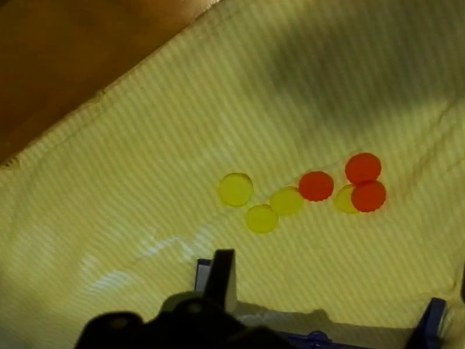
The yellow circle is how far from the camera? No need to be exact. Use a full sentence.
The yellow circle lies at roughly 39 centimeters from the camera.

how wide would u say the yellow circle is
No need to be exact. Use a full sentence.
The yellow circle has a width of 3 centimeters.

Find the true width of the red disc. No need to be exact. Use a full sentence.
For the red disc, the width is 3 centimeters.

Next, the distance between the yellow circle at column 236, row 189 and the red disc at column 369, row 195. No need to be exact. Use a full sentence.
In the real scene, the yellow circle and the red disc are separated by 12 centimeters, point to point.

